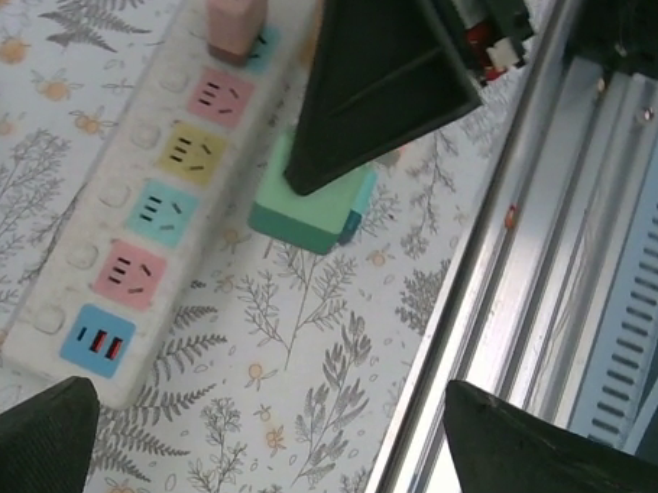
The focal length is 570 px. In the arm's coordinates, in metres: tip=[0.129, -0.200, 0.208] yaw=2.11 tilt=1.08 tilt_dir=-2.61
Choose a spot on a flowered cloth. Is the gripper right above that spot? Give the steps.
Flowered cloth: at (284, 405)
Spot straight below the gripper: (264, 419)
Offset right in the image: about 0.012 m
Offset up in the image: about 0.009 m
Image right, in the arm's axes = (cos(yaw), sin(yaw)) = (cos(2.11), sin(2.11)) = (-0.513, 0.858)
Image up, in the arm's axes = (-sin(yaw), cos(yaw)) = (-0.858, -0.513)
Move = offset right * image right + offset up * image up = 0.012 * (-0.513, 0.858) + 0.009 * (-0.858, -0.513) = (-0.014, 0.006) m
Goal = tip + move = (0.129, -0.200) + (-0.014, 0.006) = (0.115, -0.194) m
Distance to move = sqrt((-0.014)^2 + 0.006^2) = 0.015 m
Lined up (within 0.02 m)? 0.015 < 0.02, so yes
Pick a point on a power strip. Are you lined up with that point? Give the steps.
Power strip: at (116, 187)
Spot straight below the gripper: (264, 419)
Offset right in the image: about -0.089 m
Offset up in the image: about 0.135 m
Image right, in the arm's axes = (cos(yaw), sin(yaw)) = (cos(2.11), sin(2.11)) = (-0.513, 0.858)
Image up, in the arm's axes = (-sin(yaw), cos(yaw)) = (-0.858, -0.513)
Move = offset right * image right + offset up * image up = -0.089 * (-0.513, 0.858) + 0.135 * (-0.858, -0.513) = (-0.070, -0.146) m
Goal = tip + move = (0.129, -0.200) + (-0.070, -0.146) = (0.059, -0.346) m
Distance to move = sqrt((-0.070)^2 + (-0.146)^2) = 0.162 m
Lined up (within 0.02 m)? 0.162 >= 0.02, so no
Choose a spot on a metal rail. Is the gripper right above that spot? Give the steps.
Metal rail: at (501, 302)
Spot straight below the gripper: (264, 419)
Offset right in the image: about 0.153 m
Offset up in the image: about 0.075 m
Image right, in the arm's axes = (cos(yaw), sin(yaw)) = (cos(2.11), sin(2.11)) = (-0.513, 0.858)
Image up, in the arm's axes = (-sin(yaw), cos(yaw)) = (-0.858, -0.513)
Move = offset right * image right + offset up * image up = 0.153 * (-0.513, 0.858) + 0.075 * (-0.858, -0.513) = (-0.143, 0.093) m
Goal = tip + move = (0.129, -0.200) + (-0.143, 0.093) = (-0.014, -0.107) m
Distance to move = sqrt((-0.143)^2 + 0.093^2) = 0.171 m
Lined up (within 0.02 m)? 0.171 >= 0.02, so no
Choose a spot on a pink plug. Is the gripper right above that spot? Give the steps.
Pink plug: at (237, 7)
Spot straight below the gripper: (264, 419)
Offset right in the image: about -0.016 m
Offset up in the image: about 0.221 m
Image right, in the arm's axes = (cos(yaw), sin(yaw)) = (cos(2.11), sin(2.11)) = (-0.513, 0.858)
Image up, in the arm's axes = (-sin(yaw), cos(yaw)) = (-0.858, -0.513)
Move = offset right * image right + offset up * image up = -0.016 * (-0.513, 0.858) + 0.221 * (-0.858, -0.513) = (-0.181, -0.127) m
Goal = tip + move = (0.129, -0.200) + (-0.181, -0.127) = (-0.052, -0.327) m
Distance to move = sqrt((-0.181)^2 + (-0.127)^2) = 0.221 m
Lined up (within 0.02 m)? 0.221 >= 0.02, so no
